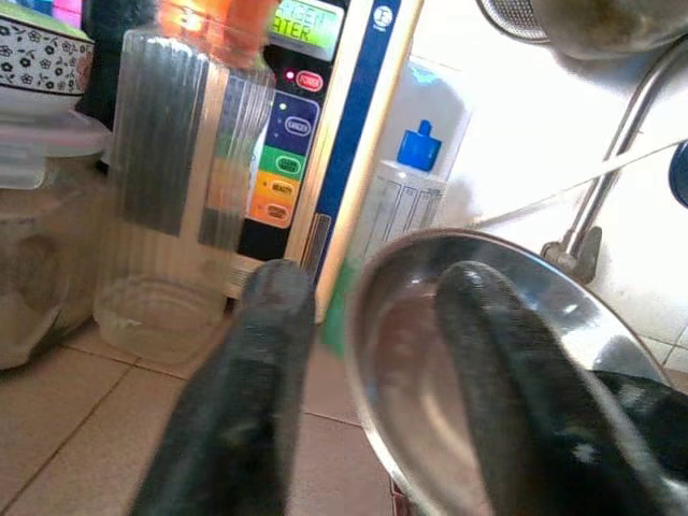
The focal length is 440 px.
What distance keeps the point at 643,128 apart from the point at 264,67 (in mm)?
459

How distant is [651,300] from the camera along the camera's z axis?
0.567 m

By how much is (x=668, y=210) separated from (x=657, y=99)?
13.6 cm

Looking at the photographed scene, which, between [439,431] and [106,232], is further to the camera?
[106,232]

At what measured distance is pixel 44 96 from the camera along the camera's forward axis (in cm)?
21.7

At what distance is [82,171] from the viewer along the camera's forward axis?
24.7 cm

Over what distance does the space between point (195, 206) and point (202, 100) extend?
6.8 cm

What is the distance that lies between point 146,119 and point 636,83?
0.509 meters

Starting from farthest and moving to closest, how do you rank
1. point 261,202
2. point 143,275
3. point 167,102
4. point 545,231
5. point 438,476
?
1. point 545,231
2. point 261,202
3. point 143,275
4. point 167,102
5. point 438,476

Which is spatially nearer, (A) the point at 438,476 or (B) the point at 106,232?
(A) the point at 438,476

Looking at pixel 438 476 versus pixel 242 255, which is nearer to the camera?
pixel 438 476

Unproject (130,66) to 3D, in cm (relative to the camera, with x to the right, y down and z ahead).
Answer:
(-12.1, -10.7, 23.7)

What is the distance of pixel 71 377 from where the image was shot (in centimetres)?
26.8

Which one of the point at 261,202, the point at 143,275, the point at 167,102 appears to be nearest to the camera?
the point at 167,102

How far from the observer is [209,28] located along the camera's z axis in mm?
234

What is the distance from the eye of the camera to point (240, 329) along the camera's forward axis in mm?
73

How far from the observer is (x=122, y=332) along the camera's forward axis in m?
0.296

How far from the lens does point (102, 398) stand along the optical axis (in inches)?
10.30

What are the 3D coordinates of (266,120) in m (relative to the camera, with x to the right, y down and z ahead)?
(-0.060, -0.100, 0.314)

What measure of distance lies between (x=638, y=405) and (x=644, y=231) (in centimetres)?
43.3

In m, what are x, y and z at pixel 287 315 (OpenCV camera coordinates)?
(-0.011, 0.011, 0.080)

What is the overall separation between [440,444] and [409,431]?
0.011m

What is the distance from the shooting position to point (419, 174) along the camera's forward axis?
0.334 m
